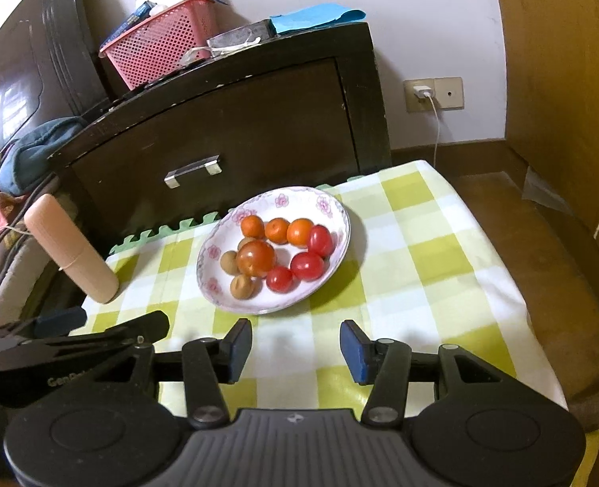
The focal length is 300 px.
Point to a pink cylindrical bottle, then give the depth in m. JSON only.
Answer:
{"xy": [72, 247], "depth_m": 0.319}

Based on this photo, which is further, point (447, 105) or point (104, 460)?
point (447, 105)

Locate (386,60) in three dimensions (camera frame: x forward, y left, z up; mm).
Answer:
(624, -218, 462)

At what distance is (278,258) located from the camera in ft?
1.12

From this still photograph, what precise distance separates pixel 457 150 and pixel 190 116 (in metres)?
0.73

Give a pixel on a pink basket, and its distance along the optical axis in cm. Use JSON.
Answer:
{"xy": [161, 41], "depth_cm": 45.7}

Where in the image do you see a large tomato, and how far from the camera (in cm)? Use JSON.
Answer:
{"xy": [255, 258], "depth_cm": 30.6}

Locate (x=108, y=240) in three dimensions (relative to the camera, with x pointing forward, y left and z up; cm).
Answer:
(50.7, 38.2, 1.0)

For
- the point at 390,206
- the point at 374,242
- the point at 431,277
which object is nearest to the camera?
the point at 431,277

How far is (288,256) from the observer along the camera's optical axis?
1.115ft

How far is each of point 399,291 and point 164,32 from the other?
2.036 ft

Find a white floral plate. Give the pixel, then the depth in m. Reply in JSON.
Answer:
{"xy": [334, 209], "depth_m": 0.335}

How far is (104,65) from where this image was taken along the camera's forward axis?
50.8 cm

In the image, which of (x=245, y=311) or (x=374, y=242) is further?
(x=374, y=242)

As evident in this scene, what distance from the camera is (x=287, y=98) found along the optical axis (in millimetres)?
337

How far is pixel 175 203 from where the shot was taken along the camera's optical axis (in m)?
0.45

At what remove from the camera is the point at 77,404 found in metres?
0.05

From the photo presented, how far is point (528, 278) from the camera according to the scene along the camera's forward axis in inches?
20.01

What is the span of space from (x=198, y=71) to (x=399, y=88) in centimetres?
56.1

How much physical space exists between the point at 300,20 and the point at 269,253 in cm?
41.1

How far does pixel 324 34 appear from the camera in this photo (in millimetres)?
277

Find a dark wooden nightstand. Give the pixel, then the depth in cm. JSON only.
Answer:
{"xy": [220, 140], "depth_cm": 37.7}
